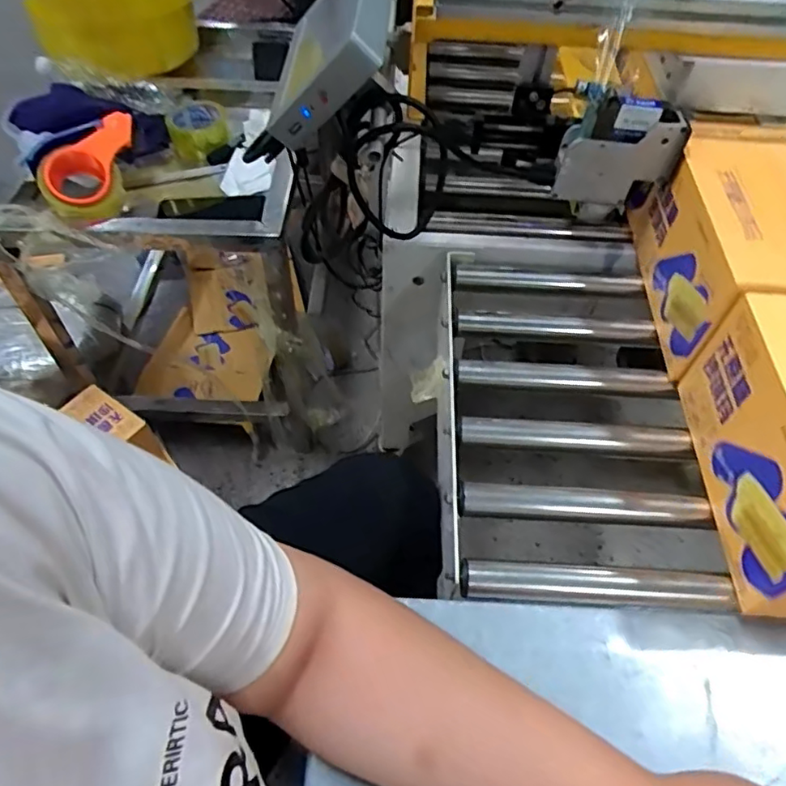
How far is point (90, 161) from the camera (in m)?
0.739
